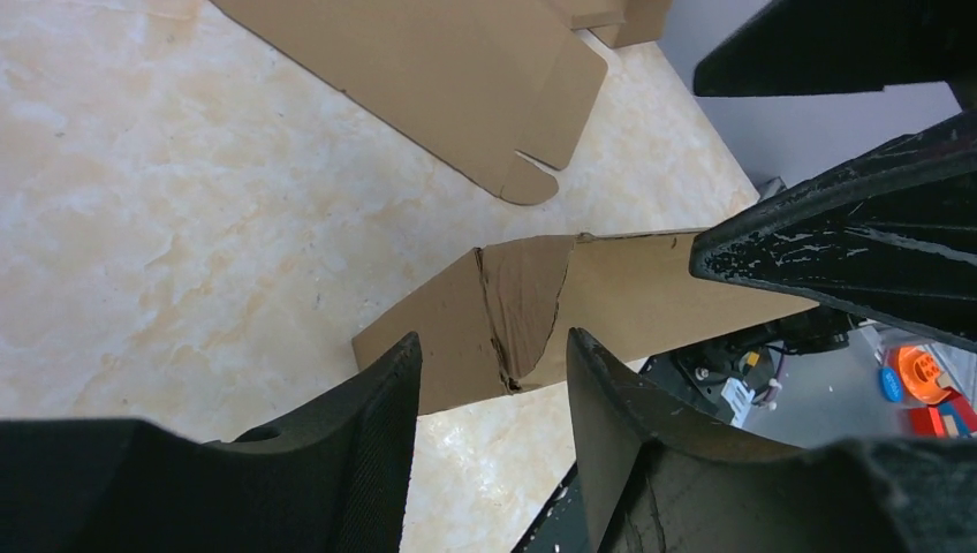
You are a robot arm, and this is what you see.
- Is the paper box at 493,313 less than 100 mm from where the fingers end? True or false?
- True
